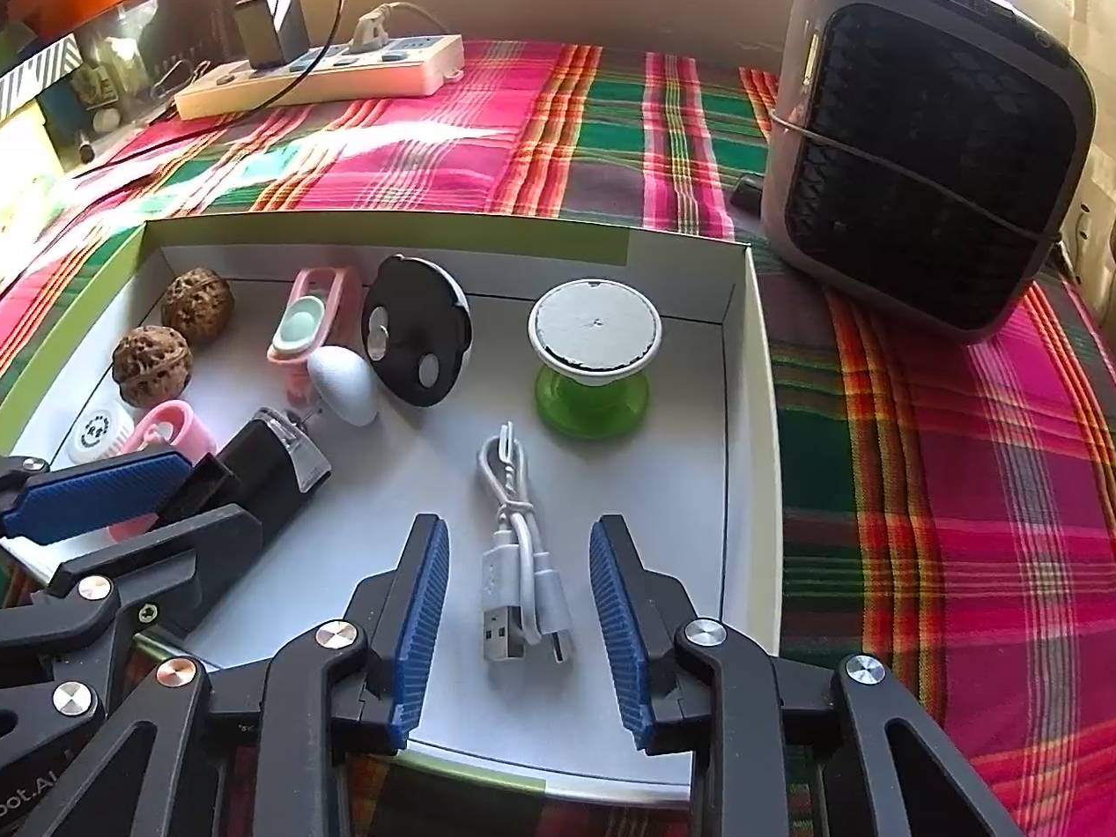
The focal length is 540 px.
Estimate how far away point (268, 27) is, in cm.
31.5
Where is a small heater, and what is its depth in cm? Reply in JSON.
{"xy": [931, 123], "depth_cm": 11.5}
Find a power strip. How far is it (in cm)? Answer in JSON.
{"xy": [408, 68], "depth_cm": 30.8}
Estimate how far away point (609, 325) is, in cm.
13.4
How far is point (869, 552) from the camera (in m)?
0.12
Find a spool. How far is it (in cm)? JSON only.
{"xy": [594, 334], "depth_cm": 13.3}
